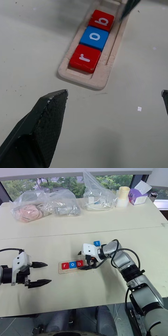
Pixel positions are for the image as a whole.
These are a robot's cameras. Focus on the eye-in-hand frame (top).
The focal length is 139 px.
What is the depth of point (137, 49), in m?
0.190
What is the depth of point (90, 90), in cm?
15.9
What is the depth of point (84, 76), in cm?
16.3
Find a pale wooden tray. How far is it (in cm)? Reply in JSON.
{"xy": [95, 81], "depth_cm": 16.1}
